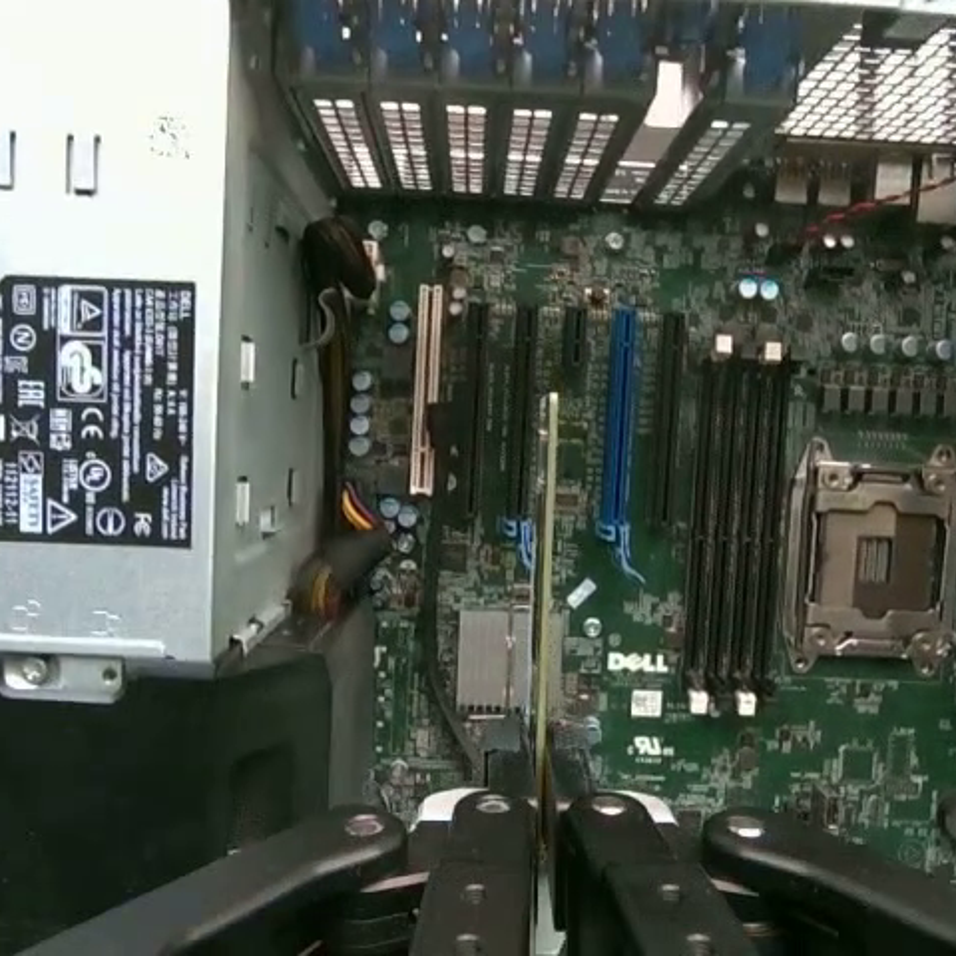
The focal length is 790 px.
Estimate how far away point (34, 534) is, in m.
0.191
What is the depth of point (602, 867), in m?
0.089
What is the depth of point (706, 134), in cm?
24.9
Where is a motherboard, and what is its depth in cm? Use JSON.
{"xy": [803, 582], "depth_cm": 33.9}
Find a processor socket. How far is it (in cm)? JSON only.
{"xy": [875, 528], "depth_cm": 33.9}
